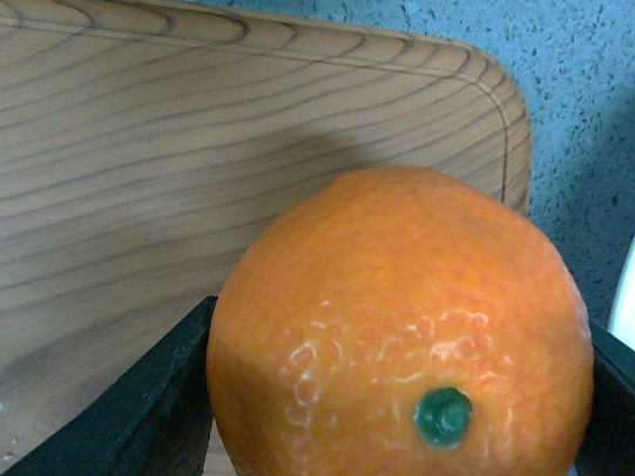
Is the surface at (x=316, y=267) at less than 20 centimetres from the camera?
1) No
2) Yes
2) Yes

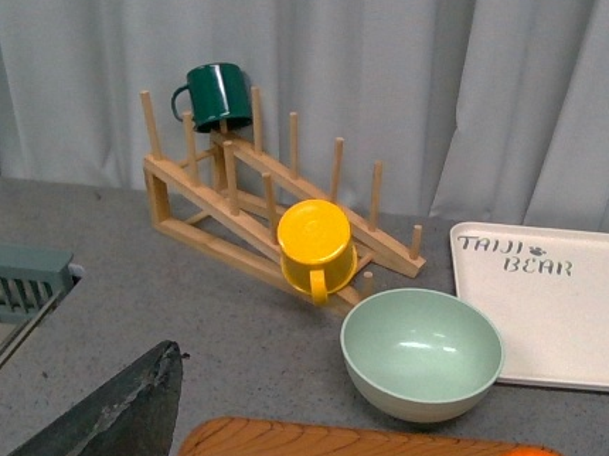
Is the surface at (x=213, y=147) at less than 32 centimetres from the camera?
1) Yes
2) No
2) No

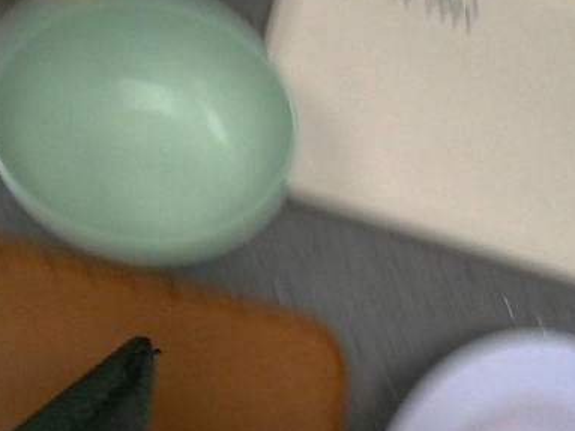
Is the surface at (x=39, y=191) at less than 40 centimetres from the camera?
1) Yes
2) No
1) Yes

